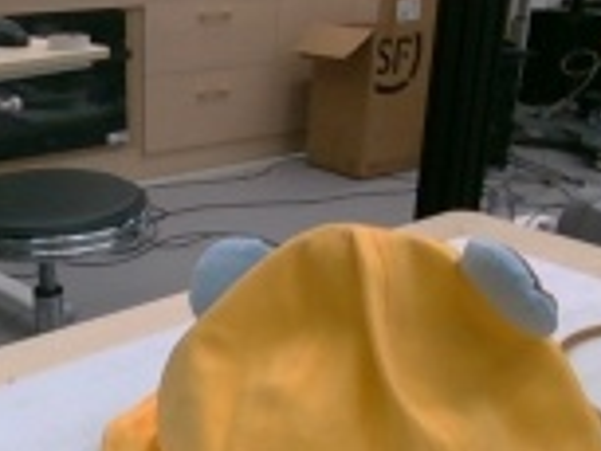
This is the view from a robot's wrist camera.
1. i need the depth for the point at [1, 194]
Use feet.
4.1 feet, roughly.
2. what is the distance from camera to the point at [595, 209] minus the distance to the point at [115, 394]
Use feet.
I'd say 5.4 feet.
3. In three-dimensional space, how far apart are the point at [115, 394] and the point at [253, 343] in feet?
Approximately 0.4 feet.
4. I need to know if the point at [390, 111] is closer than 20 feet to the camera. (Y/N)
Y
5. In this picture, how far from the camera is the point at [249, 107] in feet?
Around 10.8 feet.
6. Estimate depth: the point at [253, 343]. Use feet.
I'd estimate 1.1 feet.
